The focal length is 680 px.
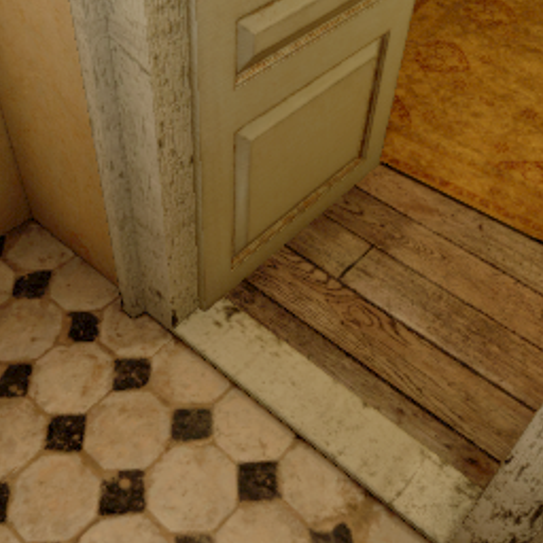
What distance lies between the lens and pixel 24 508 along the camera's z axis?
79.7 inches

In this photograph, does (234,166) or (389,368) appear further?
(389,368)

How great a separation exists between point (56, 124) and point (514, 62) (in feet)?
8.65

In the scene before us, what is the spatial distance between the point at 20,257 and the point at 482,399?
177 cm

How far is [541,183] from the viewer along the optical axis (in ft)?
9.91

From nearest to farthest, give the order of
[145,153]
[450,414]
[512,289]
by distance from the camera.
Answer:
[145,153] < [450,414] < [512,289]

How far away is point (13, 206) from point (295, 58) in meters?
1.32

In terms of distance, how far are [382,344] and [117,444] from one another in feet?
3.14

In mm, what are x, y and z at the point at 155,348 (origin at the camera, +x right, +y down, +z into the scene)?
(-399, 257, 2385)

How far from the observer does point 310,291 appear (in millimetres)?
2580

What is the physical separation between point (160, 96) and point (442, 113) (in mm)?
2032

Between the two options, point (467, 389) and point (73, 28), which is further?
point (467, 389)

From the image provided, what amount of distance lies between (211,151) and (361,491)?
3.64 feet

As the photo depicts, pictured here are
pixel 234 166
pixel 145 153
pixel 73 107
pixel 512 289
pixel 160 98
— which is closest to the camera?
pixel 160 98

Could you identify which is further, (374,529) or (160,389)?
(160,389)

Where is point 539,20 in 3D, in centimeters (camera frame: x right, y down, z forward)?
(162, -153, 397)

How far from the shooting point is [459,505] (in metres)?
2.06

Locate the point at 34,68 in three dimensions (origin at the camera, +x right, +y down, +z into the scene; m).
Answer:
(-0.71, -0.61, 1.99)

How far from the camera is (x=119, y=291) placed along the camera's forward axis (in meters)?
2.39

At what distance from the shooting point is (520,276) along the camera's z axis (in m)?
2.68

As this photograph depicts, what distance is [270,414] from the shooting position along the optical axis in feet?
7.38

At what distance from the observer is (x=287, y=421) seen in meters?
2.21

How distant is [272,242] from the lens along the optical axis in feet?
8.48
